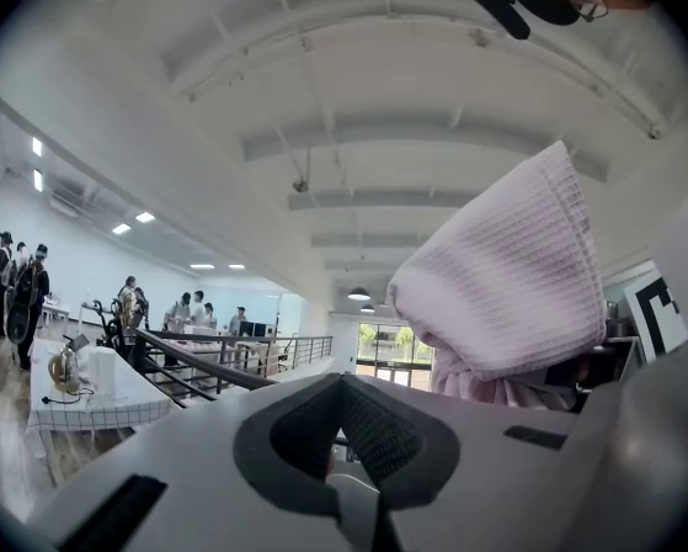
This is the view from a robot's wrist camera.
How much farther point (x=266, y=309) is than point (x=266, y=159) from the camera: 2.53 m.
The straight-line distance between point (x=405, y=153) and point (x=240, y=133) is 2.32 m.
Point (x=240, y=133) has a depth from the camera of 1.97 m.
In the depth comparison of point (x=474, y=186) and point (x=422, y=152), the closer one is point (x=422, y=152).
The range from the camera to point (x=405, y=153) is 2.36 m.
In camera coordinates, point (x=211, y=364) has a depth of 0.94 m.
